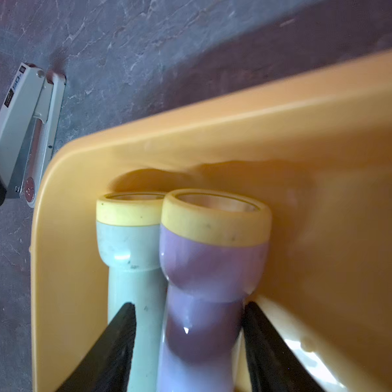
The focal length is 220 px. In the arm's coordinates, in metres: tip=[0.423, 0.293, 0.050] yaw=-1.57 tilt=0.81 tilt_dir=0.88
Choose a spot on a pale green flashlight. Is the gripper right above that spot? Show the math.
Pale green flashlight: at (129, 251)
Going straight down, the gripper lands at: (187, 317)
Offset right in the picture ≈ -0.022 m
Offset up in the picture ≈ 0.026 m
Picture right, in the arm's axes = (cos(yaw), sin(yaw)) = (cos(-1.57), sin(-1.57)) = (0.001, -1.000)
Picture up, in the arm's axes = (-sin(yaw), cos(yaw)) = (1.000, 0.001)
Move = offset right × picture right + offset up × picture up = -0.022 × (0.001, -1.000) + 0.026 × (1.000, 0.001) = (0.026, 0.022) m
Goal = tip + move = (0.423, 0.293) + (0.026, 0.022) = (0.449, 0.315) m
Length of the move = √(0.026² + 0.022²) = 0.034 m
Lined up (within 0.02 m)? 0.034 ≥ 0.02, so no
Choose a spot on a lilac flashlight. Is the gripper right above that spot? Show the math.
Lilac flashlight: at (212, 258)
Going straight down, the gripper lands at: (187, 317)
Offset right in the picture ≈ 0.022 m
Offset up in the picture ≈ 0.031 m
Picture right, in the arm's axes = (cos(yaw), sin(yaw)) = (cos(-1.57), sin(-1.57)) = (0.001, -1.000)
Picture up, in the arm's axes = (-sin(yaw), cos(yaw)) = (1.000, 0.001)
Move = offset right × picture right + offset up × picture up = 0.022 × (0.001, -1.000) + 0.031 × (1.000, 0.001) = (0.031, -0.022) m
Goal = tip + move = (0.423, 0.293) + (0.031, -0.022) = (0.454, 0.271) m
Length of the move = √(0.031² + (-0.022)²) = 0.038 m
Lined up (within 0.02 m)? 0.038 ≥ 0.02, so no
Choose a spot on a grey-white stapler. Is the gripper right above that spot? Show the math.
Grey-white stapler: at (26, 135)
Going straight down, the gripper lands at: (187, 317)
Offset right in the picture ≈ -0.217 m
Offset up in the picture ≈ 0.106 m
Picture right, in the arm's axes = (cos(yaw), sin(yaw)) = (cos(-1.57), sin(-1.57)) = (0.001, -1.000)
Picture up, in the arm's axes = (-sin(yaw), cos(yaw)) = (1.000, 0.001)
Move = offset right × picture right + offset up × picture up = -0.217 × (0.001, -1.000) + 0.106 × (1.000, 0.001) = (0.106, 0.217) m
Goal = tip + move = (0.423, 0.293) + (0.106, 0.217) = (0.529, 0.510) m
Length of the move = √(0.106² + 0.217²) = 0.242 m
Lined up (within 0.02 m)? 0.242 ≥ 0.02, so no
